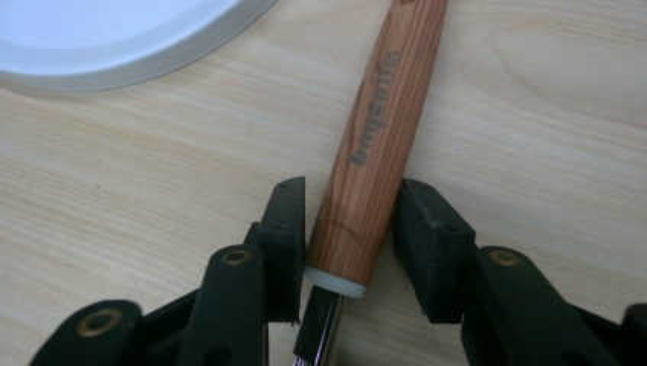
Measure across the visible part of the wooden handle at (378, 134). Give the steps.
Real span ≈ 1.8 cm
Endpoints: (347, 125), (411, 145)
Apparent span = √((411 − 347)² + (145 − 125)²) = 67 px
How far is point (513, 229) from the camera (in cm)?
10.5
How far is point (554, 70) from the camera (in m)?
0.113
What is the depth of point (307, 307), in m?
0.082
